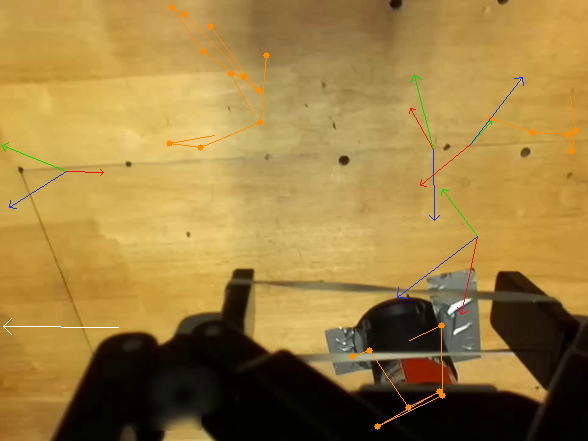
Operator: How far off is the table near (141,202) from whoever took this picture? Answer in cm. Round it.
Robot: ~43 centimeters
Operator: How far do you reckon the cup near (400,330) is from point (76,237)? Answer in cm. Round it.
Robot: ~34 centimeters
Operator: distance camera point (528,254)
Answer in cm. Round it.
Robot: ~45 centimeters
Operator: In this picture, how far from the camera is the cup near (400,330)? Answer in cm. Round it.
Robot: ~45 centimeters
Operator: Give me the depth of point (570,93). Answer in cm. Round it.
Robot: ~37 centimeters
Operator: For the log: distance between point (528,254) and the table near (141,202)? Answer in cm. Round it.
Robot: ~38 centimeters
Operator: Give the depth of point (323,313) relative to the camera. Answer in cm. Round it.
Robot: ~49 centimeters
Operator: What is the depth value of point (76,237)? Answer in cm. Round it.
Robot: ~45 centimeters
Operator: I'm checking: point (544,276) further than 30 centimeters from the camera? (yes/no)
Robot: Yes
